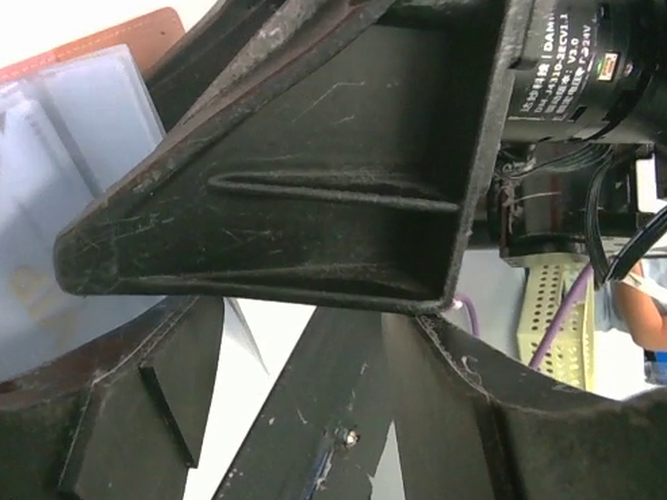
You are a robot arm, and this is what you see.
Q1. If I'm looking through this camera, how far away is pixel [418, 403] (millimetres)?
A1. 88 mm

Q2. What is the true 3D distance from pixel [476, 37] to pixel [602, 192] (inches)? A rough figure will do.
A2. 10 in

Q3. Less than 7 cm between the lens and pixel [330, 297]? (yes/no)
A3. no

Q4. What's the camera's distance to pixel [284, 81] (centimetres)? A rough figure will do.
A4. 9 cm

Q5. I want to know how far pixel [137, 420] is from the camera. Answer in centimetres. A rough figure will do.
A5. 8 cm

